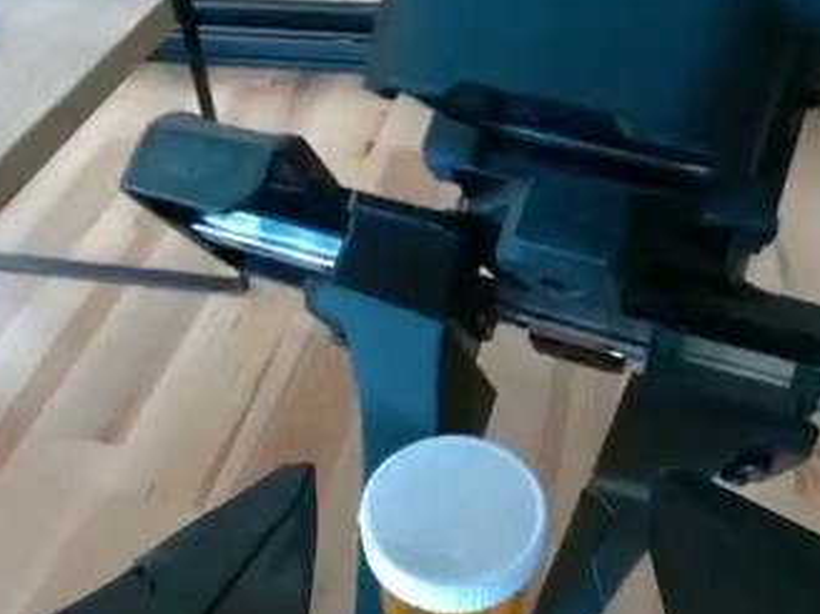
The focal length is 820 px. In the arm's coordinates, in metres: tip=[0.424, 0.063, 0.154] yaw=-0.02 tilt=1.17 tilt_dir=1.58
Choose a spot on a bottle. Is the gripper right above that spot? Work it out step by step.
Bottle: at (452, 585)
Where the gripper would land: (498, 532)
Offset right in the picture ≈ -0.006 m
Offset up in the picture ≈ -0.007 m
Picture right, in the arm's axes = (cos(yaw), sin(yaw)) = (cos(-0.02), sin(-0.02)) = (1.000, -0.020)
Picture up, in the arm's axes = (-sin(yaw), cos(yaw)) = (0.020, 1.000)
Move = offset right * picture right + offset up * picture up = -0.006 * (1.000, -0.020) + (-0.007) * (0.020, 1.000) = (-0.006, -0.007) m
Goal = tip + move = (0.424, 0.063) + (-0.006, -0.007) = (0.418, 0.056) m
Length of the move = sqrt((-0.006)^2 + (-0.007)^2) = 0.009 m
Lined up (within 0.02 m)? 0.009 < 0.02, so yes
